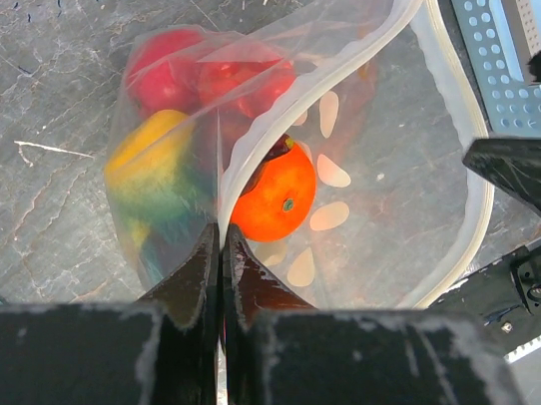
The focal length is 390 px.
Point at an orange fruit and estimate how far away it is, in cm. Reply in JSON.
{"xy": [273, 205], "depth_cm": 25.7}
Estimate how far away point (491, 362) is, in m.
0.031
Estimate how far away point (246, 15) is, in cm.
34.5
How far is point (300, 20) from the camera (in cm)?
35.1
